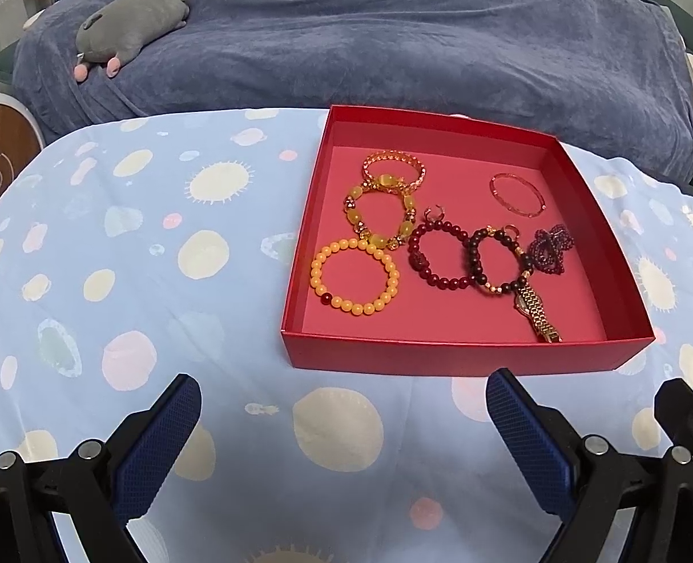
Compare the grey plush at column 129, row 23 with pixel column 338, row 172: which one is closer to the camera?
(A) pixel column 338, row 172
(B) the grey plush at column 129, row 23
(A)
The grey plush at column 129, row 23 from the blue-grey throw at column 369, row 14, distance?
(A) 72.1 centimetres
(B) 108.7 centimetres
(A)
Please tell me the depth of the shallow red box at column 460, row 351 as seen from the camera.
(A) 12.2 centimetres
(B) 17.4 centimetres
(B)
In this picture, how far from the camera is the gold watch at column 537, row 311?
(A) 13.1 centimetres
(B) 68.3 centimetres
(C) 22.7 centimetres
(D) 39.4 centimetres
(C)
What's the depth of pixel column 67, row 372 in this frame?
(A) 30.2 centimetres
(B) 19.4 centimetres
(B)
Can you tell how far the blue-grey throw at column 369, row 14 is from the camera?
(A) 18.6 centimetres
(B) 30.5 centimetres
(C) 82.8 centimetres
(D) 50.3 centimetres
(C)
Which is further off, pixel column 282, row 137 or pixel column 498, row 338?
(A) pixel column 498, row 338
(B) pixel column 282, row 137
(B)
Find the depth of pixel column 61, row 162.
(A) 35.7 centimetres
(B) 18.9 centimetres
(A)
